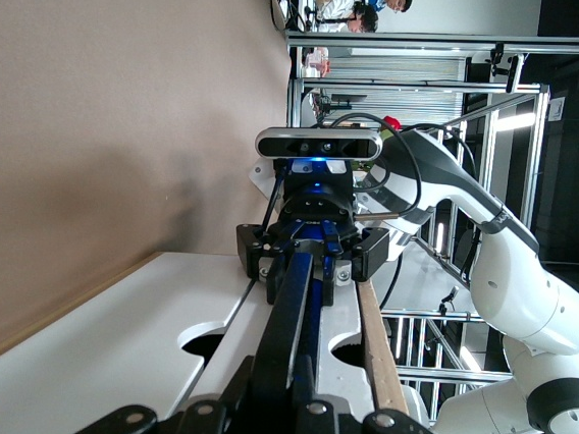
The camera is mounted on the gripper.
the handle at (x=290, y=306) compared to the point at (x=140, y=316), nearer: handle at (x=290, y=306)
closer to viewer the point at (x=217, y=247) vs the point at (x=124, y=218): point at (x=124, y=218)
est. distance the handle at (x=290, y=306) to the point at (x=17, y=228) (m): 0.160
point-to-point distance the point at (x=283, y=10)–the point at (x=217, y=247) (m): 0.944
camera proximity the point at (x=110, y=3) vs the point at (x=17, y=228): point at (x=17, y=228)
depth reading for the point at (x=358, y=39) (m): 1.296
